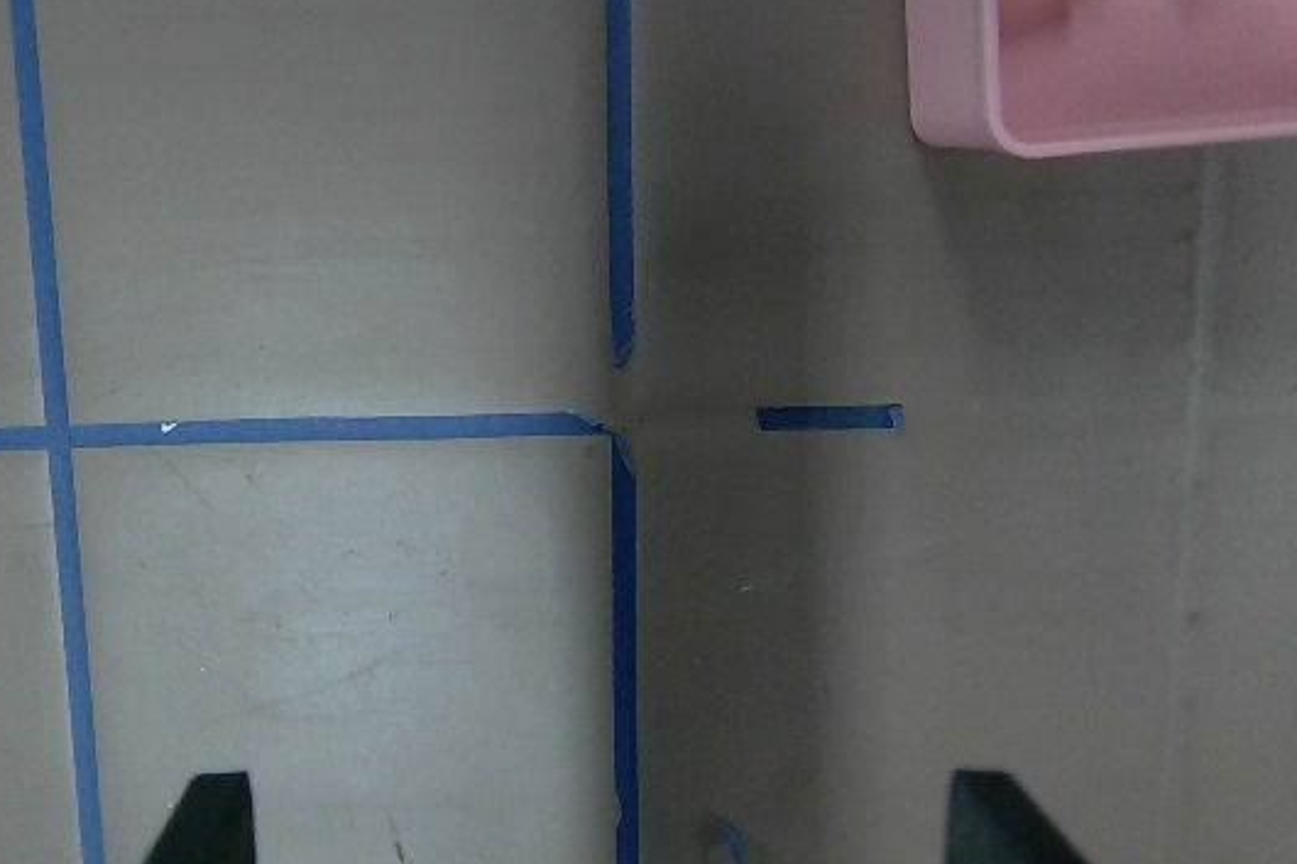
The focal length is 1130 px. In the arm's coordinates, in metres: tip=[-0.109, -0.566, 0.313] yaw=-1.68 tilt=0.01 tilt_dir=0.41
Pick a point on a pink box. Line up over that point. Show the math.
Pink box: pixel (1126, 45)
Spot straight below the gripper: (559, 436)
Error right in the image ≈ 0.229 m
Error up in the image ≈ 0.155 m
Image right, in the arm's axes = (cos(yaw), sin(yaw)) = (cos(-1.68), sin(-1.68)) = (-0.109, -0.994)
Image up, in the arm's axes = (-sin(yaw), cos(yaw)) = (0.994, -0.109)
Move = error right × image right + error up × image up = 0.229 × (-0.109, -0.994) + 0.155 × (0.994, -0.109) = (0.129, -0.245) m
New position = tip + move = (-0.109, -0.566) + (0.129, -0.245) = (0.020, -0.811) m
Length of the move = √(0.129² + (-0.245)²) = 0.277 m
Lined up before moving (within 0.02 m)? 0.277 ≥ 0.02, so no
